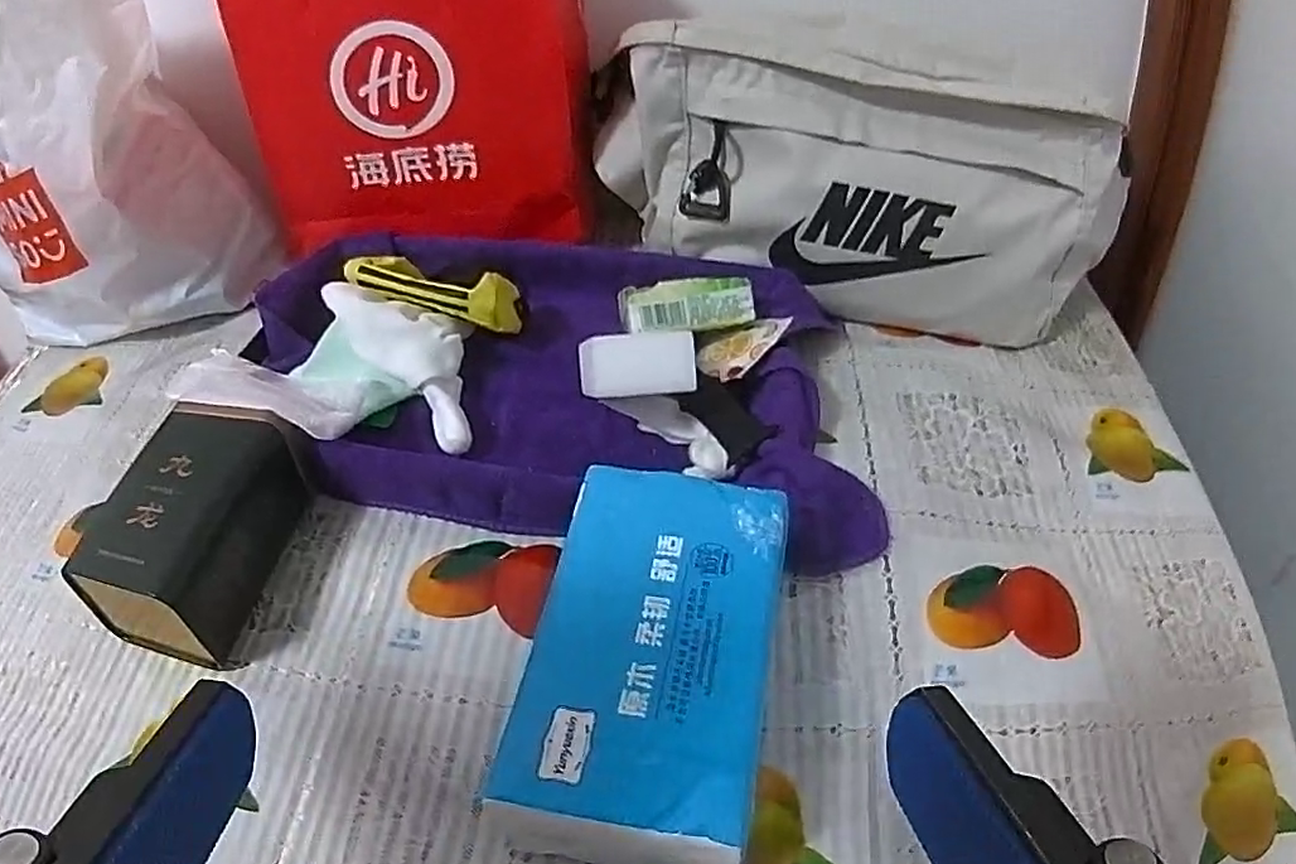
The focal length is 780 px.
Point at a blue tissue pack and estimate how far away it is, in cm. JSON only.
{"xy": [644, 672], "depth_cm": 26.2}
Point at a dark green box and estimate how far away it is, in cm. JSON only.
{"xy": [183, 539], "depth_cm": 31.5}
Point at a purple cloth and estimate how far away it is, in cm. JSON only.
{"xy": [542, 418], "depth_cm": 43.6}
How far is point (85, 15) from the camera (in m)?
0.359
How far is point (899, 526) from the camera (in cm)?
36.8
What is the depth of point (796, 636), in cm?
33.3
